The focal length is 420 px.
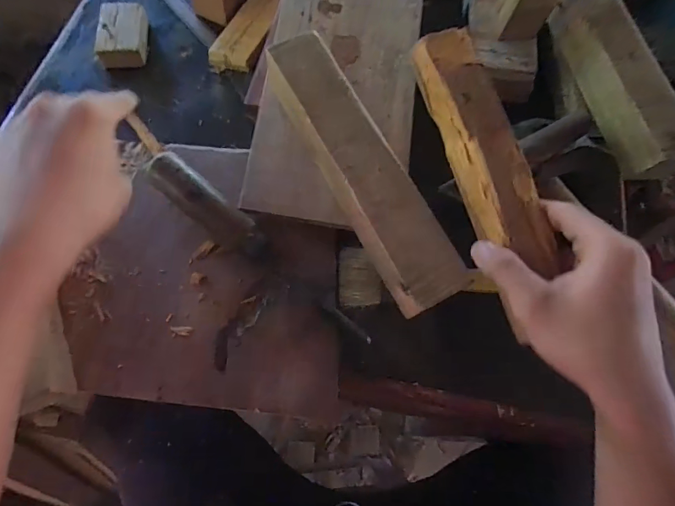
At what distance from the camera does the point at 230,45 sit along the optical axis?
0.433 metres

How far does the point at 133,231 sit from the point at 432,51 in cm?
27.5

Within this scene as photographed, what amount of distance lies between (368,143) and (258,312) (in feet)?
0.515

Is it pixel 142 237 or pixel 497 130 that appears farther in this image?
pixel 142 237

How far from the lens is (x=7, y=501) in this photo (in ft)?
2.670

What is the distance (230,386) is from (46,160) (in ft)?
0.623

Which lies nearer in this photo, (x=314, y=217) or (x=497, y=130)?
(x=497, y=130)

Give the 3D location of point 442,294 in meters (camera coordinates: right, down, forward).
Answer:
(0.073, 0.029, 0.297)

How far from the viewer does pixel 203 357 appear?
316mm

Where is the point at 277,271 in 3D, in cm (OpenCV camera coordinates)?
(-4.9, 1.6, 34.0)

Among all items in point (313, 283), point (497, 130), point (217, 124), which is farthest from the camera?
point (217, 124)

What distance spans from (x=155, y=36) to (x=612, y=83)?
45.9 cm

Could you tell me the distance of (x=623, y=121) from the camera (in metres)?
0.372

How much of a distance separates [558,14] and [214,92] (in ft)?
1.166

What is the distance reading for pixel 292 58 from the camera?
339 millimetres

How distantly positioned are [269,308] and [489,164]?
195 mm

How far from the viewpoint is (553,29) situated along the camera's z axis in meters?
0.433

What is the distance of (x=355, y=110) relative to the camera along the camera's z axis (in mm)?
330

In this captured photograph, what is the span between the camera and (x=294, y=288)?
0.335 metres

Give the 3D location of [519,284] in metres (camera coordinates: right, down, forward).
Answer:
(0.109, 0.019, 0.257)

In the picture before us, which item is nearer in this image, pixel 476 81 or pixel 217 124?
pixel 476 81

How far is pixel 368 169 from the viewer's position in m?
0.319

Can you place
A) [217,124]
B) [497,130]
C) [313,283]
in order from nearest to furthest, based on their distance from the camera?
1. [497,130]
2. [313,283]
3. [217,124]
